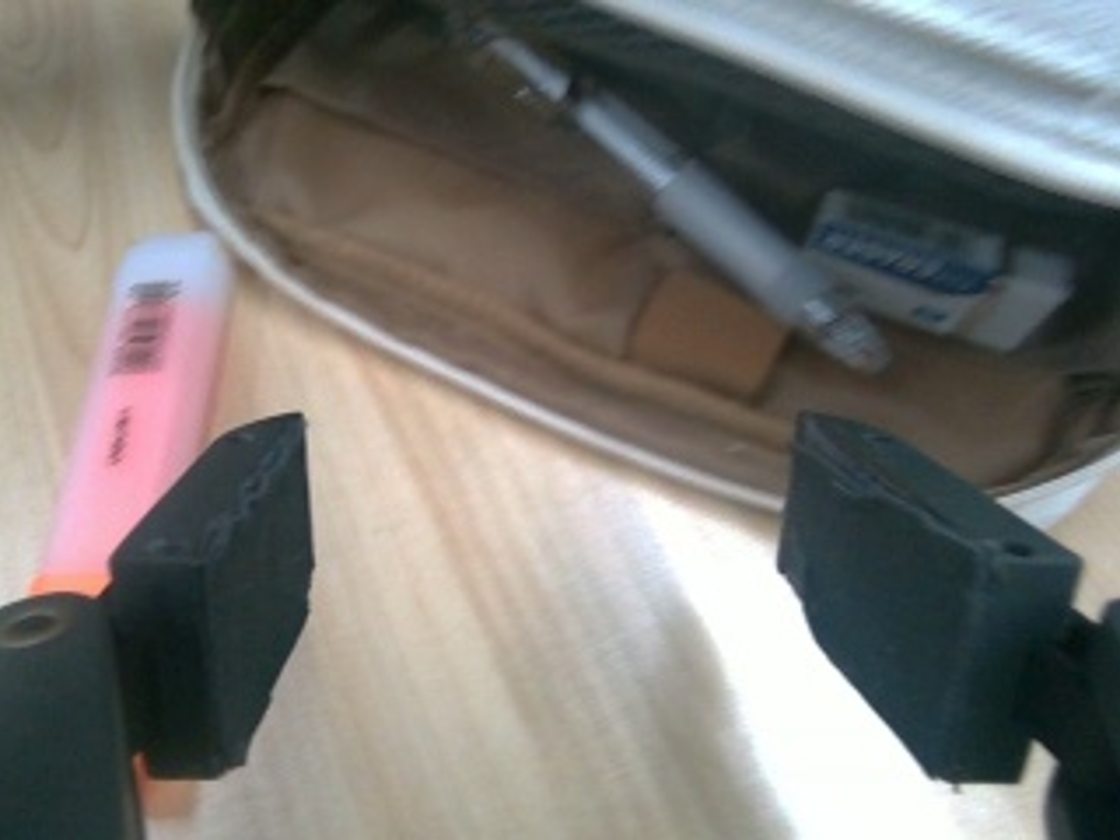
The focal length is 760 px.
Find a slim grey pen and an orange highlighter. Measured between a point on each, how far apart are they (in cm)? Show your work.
Slim grey pen: pixel (712, 218), depth ~ 15.2 cm
Orange highlighter: pixel (145, 411), depth ~ 15.1 cm
Difference in the image plane ~ 12.0 cm
Depth difference = 15.2 - 15.1 = 0.1 cm
Total distance = sqrt(difference in the image plane**2 + depth difference**2) = sqrt(12.0**2 + 0.1**2) = 12.0 cm
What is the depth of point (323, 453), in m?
0.159
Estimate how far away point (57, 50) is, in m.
0.228
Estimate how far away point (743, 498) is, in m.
0.144
